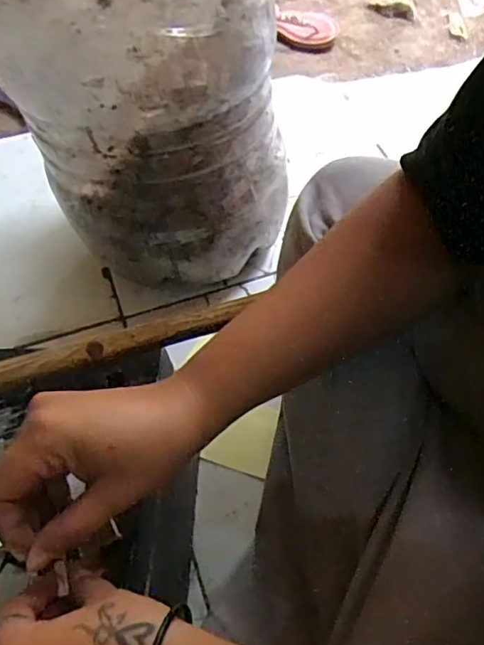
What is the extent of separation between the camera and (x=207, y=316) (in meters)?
0.385

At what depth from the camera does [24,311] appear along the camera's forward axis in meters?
0.646

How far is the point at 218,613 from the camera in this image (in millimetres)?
376

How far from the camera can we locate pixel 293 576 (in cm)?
35.4

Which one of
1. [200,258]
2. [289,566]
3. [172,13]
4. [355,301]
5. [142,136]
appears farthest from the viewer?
[200,258]

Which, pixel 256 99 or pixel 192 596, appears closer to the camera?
pixel 192 596

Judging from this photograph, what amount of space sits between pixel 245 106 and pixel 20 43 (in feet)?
0.537

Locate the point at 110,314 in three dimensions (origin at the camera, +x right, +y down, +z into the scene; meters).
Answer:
(-0.136, 0.001, 0.627)

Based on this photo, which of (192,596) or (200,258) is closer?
(192,596)

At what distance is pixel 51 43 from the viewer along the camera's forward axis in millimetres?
414

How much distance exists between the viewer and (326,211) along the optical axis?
1.296 feet

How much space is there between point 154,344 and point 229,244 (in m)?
0.201

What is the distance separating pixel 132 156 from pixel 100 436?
29.2cm

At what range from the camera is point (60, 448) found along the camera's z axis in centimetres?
25.2

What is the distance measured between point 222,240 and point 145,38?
0.186 m

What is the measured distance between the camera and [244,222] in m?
0.551

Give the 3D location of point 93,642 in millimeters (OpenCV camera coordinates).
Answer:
(-62, 138, 217)

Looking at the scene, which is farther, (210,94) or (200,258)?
(200,258)

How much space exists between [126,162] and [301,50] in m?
0.752

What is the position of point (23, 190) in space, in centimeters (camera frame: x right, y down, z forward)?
(-26.8, -15.6, 78.7)

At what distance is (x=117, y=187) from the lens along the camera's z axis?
1.669 feet

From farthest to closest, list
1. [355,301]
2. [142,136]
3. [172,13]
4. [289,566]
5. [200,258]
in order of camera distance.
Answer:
[200,258] > [142,136] > [172,13] > [289,566] > [355,301]

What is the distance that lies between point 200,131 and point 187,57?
54mm
